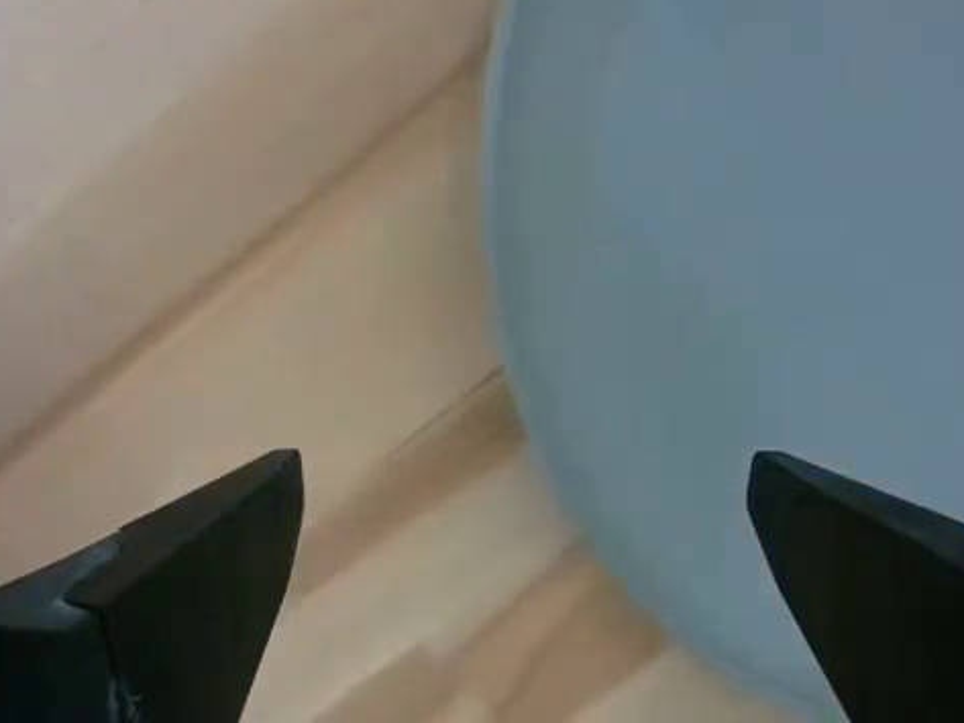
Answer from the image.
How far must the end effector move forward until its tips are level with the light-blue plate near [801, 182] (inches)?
2.1 in
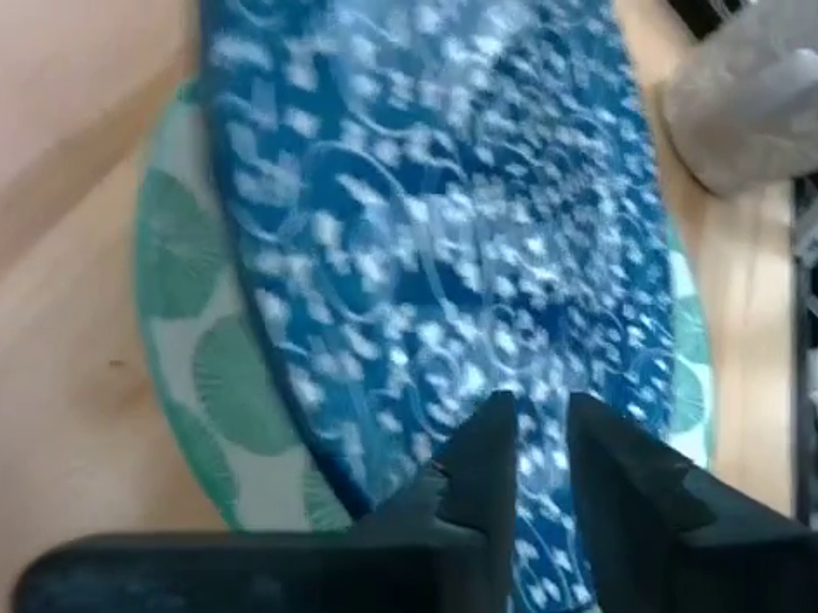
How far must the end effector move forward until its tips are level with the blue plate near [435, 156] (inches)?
2.7 in
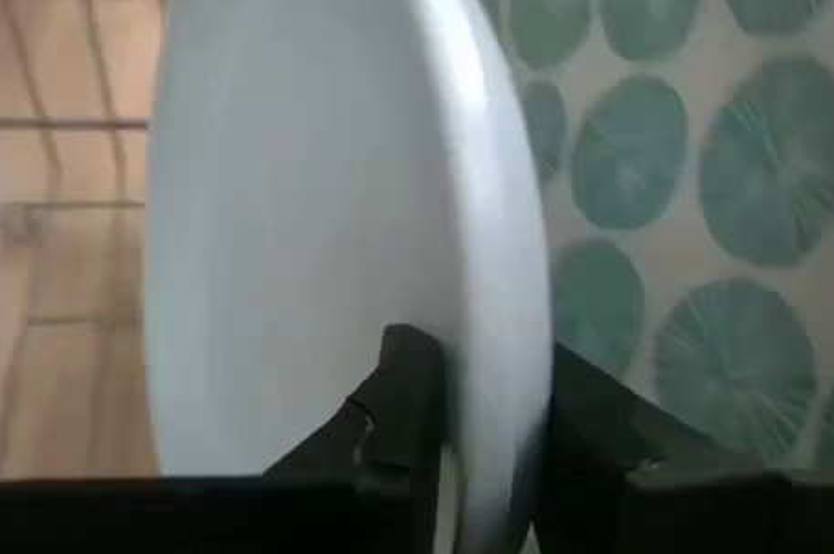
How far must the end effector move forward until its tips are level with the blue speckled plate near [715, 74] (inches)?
0.8 in
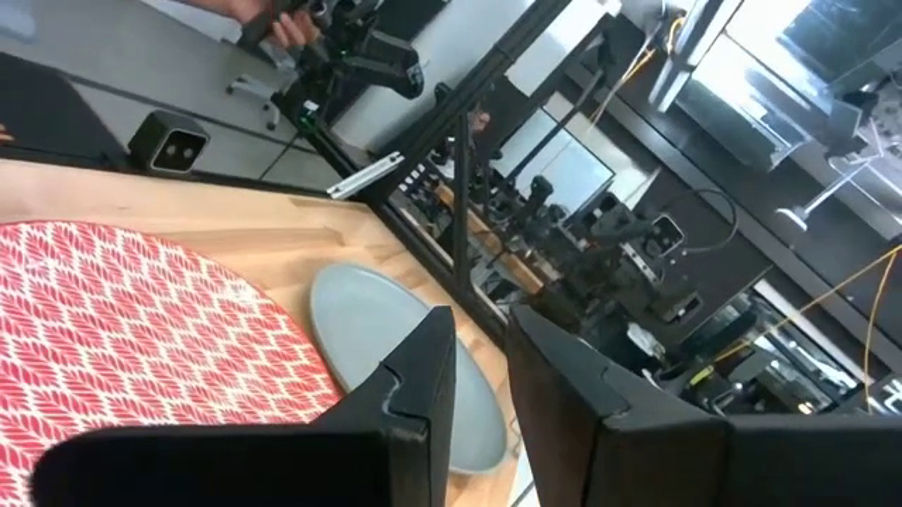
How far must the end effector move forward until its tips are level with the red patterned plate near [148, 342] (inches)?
4.5 in
